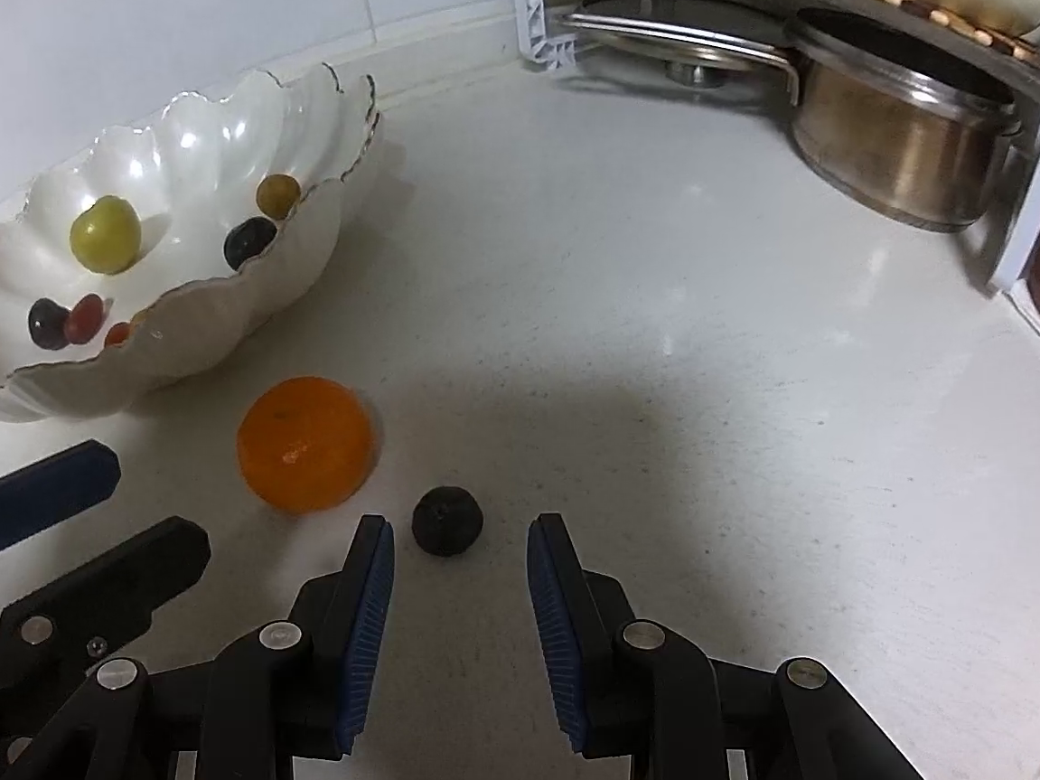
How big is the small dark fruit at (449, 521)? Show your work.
Physical size ≈ 2.2 cm
Edge pixels: (411, 521), (483, 521)
Size in pixels = 483 − 411 = 72 px
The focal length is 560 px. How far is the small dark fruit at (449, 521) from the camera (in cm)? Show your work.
Depth = focal length × physical size ÷ size in pixels = 560 × 2.2 ÷ 72 = 17.1 cm
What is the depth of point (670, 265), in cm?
24.1
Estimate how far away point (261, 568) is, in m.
0.172
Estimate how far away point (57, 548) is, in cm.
18.5
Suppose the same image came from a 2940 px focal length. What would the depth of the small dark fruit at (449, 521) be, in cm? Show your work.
Depth = focal length × physical size ÷ size in pixels = 2940 × 2.2 ÷ 72 = 89.8 cm
